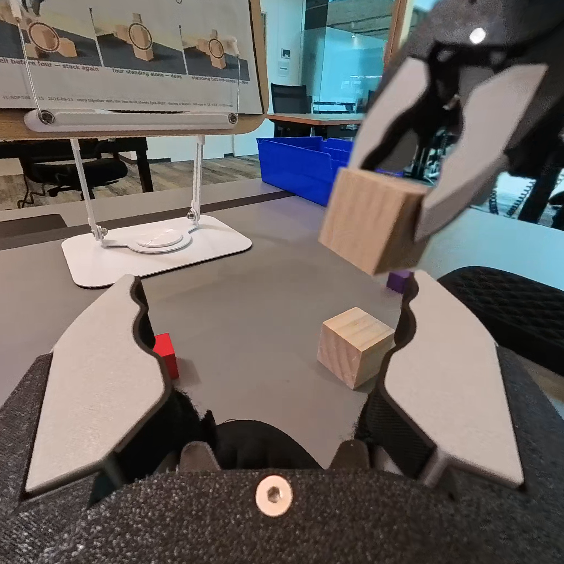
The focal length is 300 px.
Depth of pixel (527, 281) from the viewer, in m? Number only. 0.340
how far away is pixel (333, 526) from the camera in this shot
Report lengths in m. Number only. 0.046
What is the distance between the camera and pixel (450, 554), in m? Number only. 0.043
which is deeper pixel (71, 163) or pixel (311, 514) pixel (71, 163)
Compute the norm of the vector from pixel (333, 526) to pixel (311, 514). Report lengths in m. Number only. 0.004
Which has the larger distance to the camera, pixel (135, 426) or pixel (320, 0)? pixel (320, 0)
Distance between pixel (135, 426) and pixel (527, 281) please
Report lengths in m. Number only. 0.410
